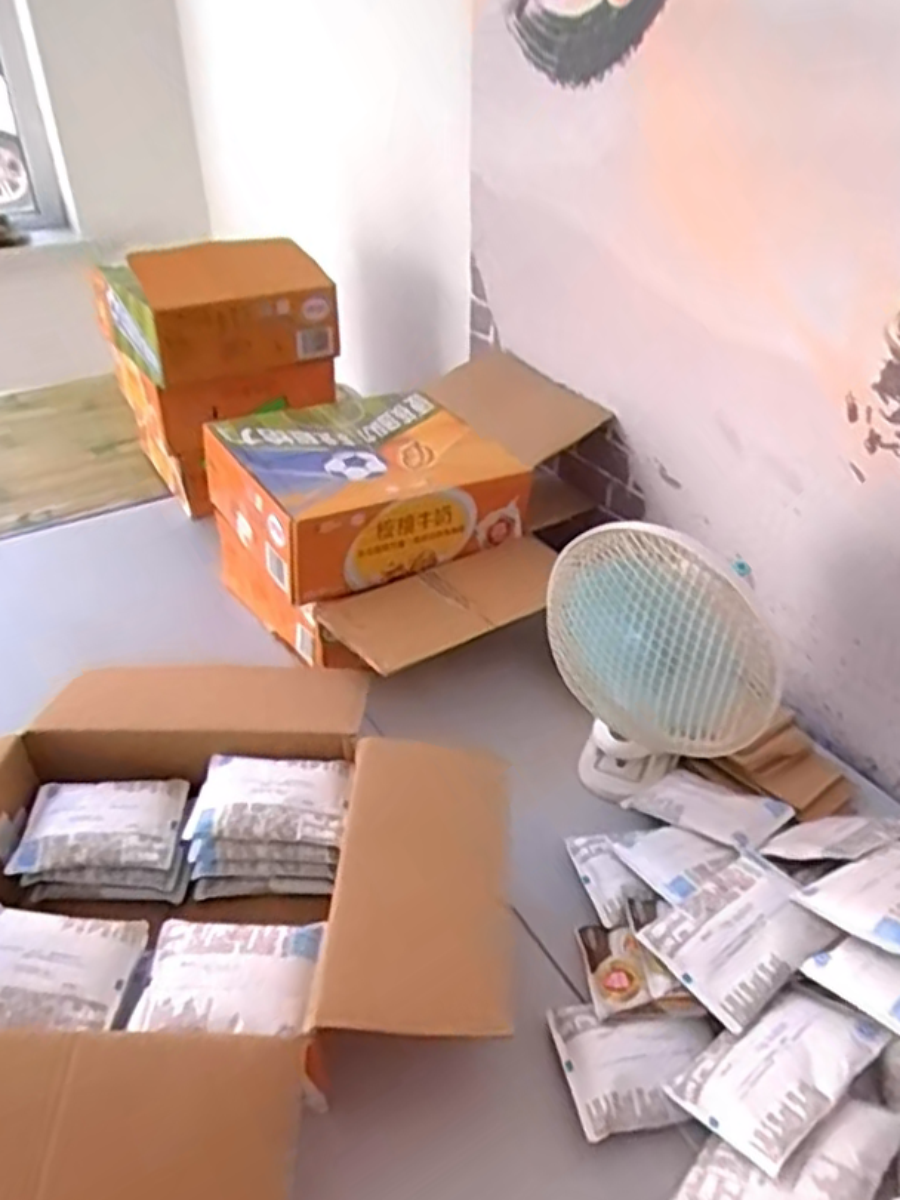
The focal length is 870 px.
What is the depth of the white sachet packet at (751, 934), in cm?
66.2
